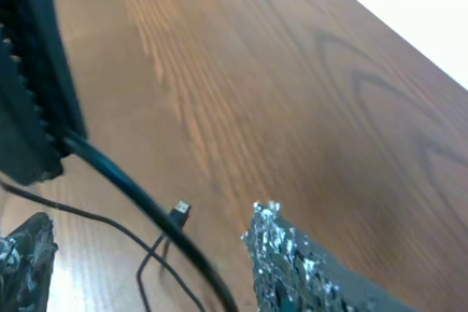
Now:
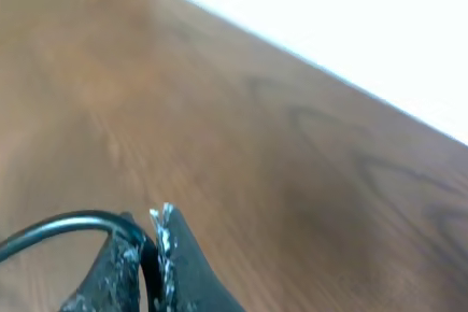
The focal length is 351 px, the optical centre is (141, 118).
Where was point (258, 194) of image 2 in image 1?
[300, 149]
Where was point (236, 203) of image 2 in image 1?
[274, 153]
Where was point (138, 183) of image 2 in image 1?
[176, 110]
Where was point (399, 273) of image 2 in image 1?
[431, 260]
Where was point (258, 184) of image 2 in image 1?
[302, 140]
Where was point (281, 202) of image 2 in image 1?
[322, 163]
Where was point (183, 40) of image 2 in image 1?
out of view
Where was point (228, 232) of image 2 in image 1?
[260, 179]
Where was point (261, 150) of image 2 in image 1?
[314, 107]
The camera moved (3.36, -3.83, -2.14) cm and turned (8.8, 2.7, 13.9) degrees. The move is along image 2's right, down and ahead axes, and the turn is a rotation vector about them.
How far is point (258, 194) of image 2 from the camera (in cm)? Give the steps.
Same point in image 1: (300, 149)
Lens distortion: small
Without the rotation = (300, 149) rotated by (-8.8, -2.7, -13.9) degrees = (292, 165)
Parallax in x = 292 - 258 = 34 px
Pixels from centre = 292 - 141 = 151 px
Depth = (focal length * move right - pixels from centre * move ahead) / parallax = (351 * 3.36 - 151 * (-2.14)) / 34 = (1179.36 - (-323.14)) / 34 = 1502.5 / 34 = 44.2 cm
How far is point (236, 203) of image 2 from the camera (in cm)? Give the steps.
Same point in image 1: (274, 153)
Lens distortion: small
Without the rotation = (274, 153) rotated by (-8.8, -2.7, -13.9) degrees = (269, 176)
Parallax in x = 269 - 236 = 33 px
Pixels from centre = 269 - 141 = 128 px
Depth = (focal length * move right - pixels from centre * move ahead) / parallax = (351 * 3.36 - 128 * (-2.14)) / 33 = (1179.36 - (-273.92)) / 33 = 1453.28 / 33 = 44.0 cm
